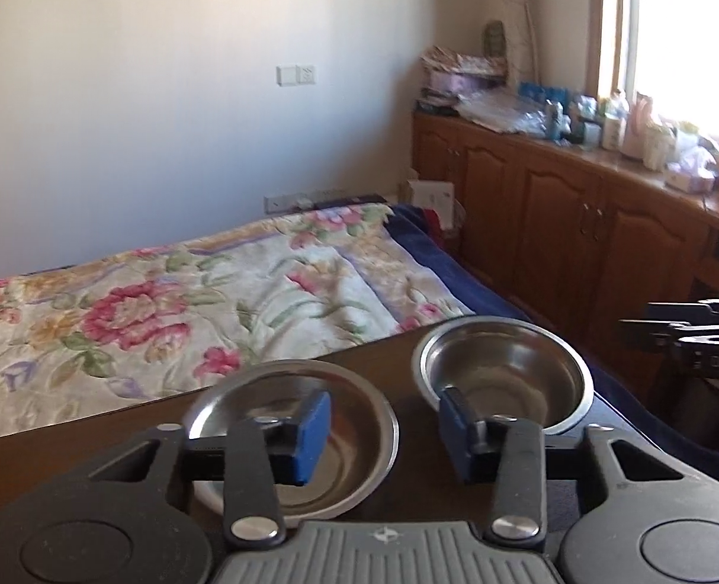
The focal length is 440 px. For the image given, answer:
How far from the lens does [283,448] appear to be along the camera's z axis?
9.3 cm

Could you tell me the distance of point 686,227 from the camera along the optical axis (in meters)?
0.88

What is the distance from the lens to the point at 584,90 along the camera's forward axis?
1446 mm

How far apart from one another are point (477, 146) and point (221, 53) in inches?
43.61

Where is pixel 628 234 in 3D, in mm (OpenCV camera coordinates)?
(749, -165, 1061)

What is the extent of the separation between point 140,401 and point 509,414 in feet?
2.00

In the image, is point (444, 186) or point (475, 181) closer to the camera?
point (475, 181)

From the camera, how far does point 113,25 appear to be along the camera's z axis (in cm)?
129.7

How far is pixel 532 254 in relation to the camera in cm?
147.4

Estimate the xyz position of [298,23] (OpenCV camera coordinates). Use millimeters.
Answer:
(-275, -1129, 1597)

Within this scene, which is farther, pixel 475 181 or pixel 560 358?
pixel 475 181

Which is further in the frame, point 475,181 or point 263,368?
point 475,181

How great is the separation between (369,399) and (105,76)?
5.830 feet

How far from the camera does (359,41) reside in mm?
1726

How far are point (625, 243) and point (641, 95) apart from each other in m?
0.52

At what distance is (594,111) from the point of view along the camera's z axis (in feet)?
4.50

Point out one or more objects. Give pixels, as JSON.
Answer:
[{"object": "dark wooden table", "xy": [29, 479]}]

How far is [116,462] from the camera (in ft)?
0.25
